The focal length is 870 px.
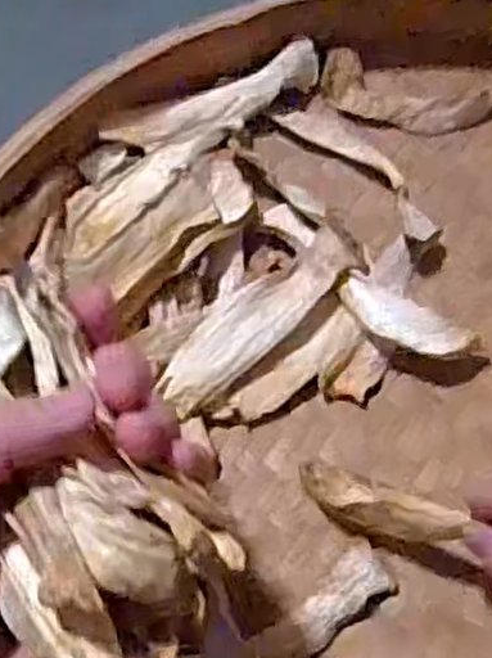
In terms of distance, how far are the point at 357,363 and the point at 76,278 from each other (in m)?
0.133

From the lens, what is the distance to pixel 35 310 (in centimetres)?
26.7

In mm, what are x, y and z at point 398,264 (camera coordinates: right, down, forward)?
(76, -32, 426)

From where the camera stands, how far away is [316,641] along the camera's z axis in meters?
0.346

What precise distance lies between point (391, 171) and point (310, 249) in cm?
6.9

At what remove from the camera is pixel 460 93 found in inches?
18.17

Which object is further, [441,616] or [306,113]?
[306,113]

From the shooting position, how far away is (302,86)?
45.8 centimetres

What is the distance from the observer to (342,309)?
40.7cm

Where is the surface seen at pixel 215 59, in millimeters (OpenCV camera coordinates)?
(-16, -140, 454)

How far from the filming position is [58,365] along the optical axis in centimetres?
26.3

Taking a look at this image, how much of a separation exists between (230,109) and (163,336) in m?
0.134

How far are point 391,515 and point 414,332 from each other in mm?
92

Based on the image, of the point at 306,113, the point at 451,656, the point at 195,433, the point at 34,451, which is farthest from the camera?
the point at 306,113

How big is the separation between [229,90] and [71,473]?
10.55 inches

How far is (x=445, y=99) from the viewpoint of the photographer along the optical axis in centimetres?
46.1

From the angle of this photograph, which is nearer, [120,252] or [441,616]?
[441,616]

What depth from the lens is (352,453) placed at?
1.289ft

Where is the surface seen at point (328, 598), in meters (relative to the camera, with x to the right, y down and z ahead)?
(0.033, 0.109, 0.351)

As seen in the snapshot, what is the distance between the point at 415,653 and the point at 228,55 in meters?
0.304

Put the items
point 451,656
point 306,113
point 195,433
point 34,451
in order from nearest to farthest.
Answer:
point 34,451
point 451,656
point 195,433
point 306,113

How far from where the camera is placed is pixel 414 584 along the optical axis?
0.360m

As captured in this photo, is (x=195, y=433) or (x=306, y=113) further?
(x=306, y=113)
